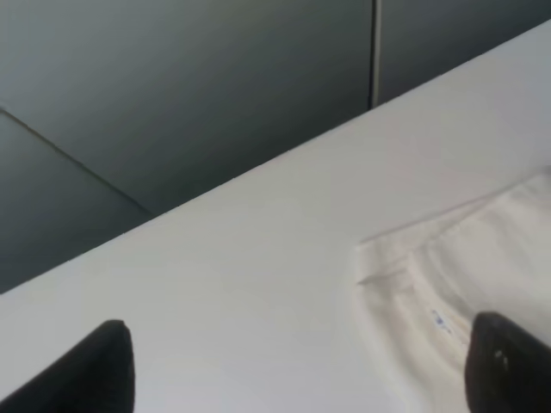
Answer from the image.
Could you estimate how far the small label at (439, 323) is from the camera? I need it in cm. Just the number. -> 44.8
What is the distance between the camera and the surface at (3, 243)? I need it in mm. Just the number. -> 713
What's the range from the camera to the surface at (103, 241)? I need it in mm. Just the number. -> 838
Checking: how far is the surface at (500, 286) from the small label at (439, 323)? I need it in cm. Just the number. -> 5.9
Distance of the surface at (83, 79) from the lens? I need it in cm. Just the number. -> 51.9
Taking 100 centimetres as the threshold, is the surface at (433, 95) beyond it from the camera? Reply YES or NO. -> NO
